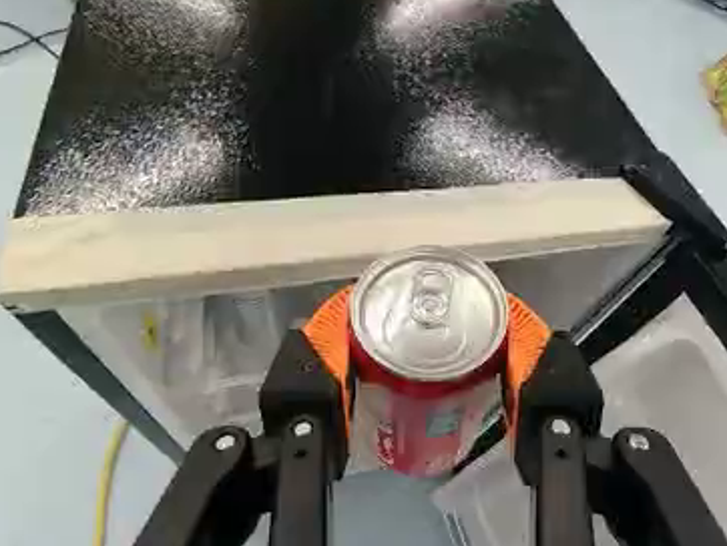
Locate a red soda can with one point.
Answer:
(428,354)

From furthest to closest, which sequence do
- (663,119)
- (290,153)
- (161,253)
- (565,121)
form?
(663,119), (565,121), (290,153), (161,253)

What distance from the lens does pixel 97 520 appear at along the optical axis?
90.7cm

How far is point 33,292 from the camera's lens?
10.84 inches

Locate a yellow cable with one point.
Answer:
(99,536)

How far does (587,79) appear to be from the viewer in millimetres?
422

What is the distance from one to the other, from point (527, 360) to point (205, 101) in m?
0.31

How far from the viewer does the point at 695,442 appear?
1.192 ft

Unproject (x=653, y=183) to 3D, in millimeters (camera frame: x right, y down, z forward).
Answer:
(224, -68, 341)

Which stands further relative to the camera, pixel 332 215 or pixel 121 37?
pixel 121 37

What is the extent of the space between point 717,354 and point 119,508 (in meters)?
0.96

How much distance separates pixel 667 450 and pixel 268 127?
0.32 metres

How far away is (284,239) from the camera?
30.1cm

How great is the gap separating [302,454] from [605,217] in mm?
295

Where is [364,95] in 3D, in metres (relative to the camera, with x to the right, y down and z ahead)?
(0.001, -0.143, 0.379)

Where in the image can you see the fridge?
[302, 63]

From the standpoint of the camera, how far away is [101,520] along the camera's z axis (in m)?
0.91

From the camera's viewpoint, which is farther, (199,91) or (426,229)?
(199,91)

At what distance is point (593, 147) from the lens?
0.37 meters

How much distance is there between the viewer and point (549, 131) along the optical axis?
0.38 metres
